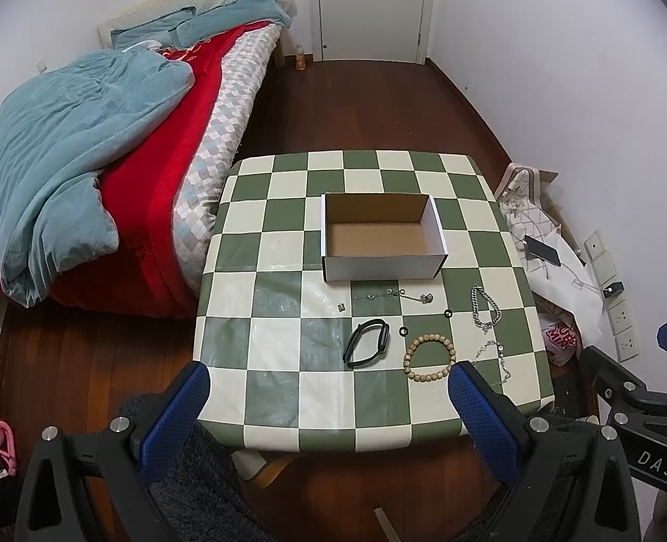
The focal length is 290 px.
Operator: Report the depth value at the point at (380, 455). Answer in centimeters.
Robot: about 67.6 cm
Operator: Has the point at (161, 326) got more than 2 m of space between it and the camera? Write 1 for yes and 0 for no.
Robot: 0
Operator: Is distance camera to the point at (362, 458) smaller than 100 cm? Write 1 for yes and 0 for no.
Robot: 1
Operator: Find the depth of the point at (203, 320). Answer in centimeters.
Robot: about 42.1 cm
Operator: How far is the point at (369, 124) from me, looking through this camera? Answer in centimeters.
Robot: about 141.3 cm
